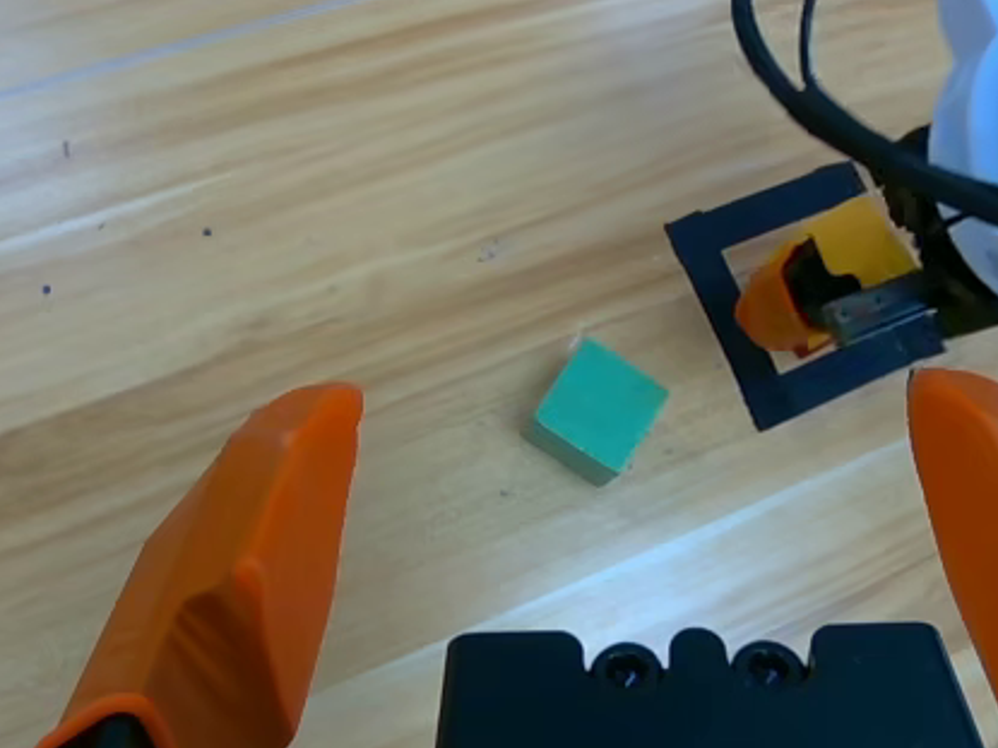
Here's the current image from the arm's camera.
I'm about to grab the green cube. How wide is it? 4.1 centimetres
I need to know which of the green cube and the tape square is farther from the camera. the tape square
